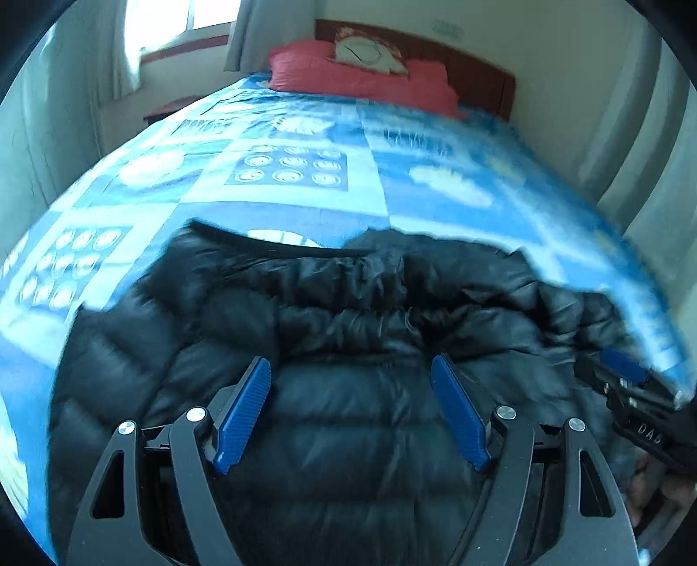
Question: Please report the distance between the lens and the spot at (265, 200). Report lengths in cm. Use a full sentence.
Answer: Seen from the camera, the spot at (265, 200) lies at a depth of 27.3 centimeters.

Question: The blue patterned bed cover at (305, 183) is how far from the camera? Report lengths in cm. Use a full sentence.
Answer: The blue patterned bed cover at (305, 183) sits 31.0 centimeters from the camera.

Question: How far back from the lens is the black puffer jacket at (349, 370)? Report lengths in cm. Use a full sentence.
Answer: The black puffer jacket at (349, 370) is at a depth of 15.2 centimeters.

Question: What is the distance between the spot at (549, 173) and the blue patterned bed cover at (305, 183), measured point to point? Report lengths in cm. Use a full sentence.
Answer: Taking depth into account, the spot at (549, 173) and the blue patterned bed cover at (305, 183) are 94.5 centimeters apart.

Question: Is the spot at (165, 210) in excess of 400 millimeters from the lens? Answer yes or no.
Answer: No.

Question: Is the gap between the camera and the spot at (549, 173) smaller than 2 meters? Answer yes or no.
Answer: Yes.

